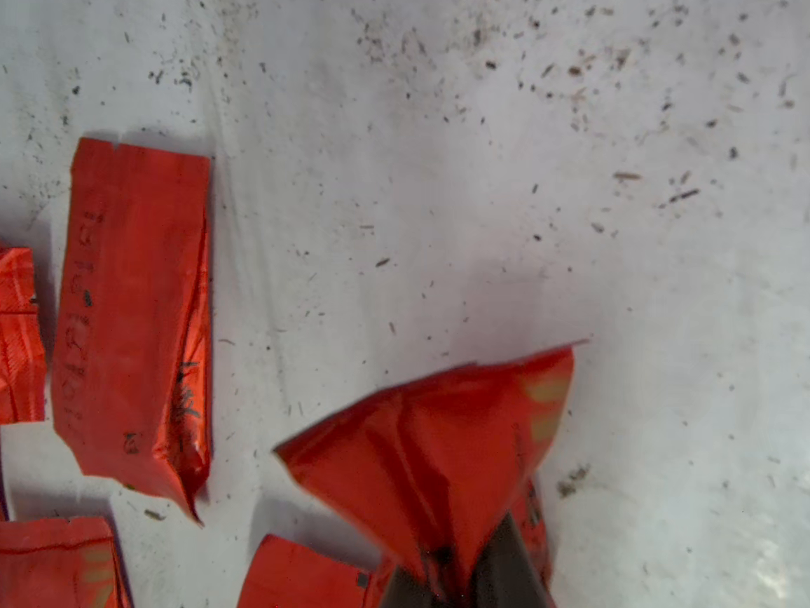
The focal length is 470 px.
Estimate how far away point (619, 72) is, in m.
0.096
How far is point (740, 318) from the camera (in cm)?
9.5
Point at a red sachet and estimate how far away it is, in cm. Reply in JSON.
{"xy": [132, 338], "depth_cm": 13.7}
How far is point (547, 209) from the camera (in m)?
0.105
